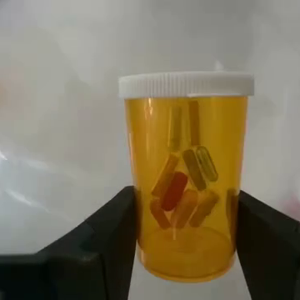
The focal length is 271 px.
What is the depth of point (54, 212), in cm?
28.6
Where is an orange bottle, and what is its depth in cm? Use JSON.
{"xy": [184, 170], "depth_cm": 8.1}
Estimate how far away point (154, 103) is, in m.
0.08
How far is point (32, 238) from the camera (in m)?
0.28
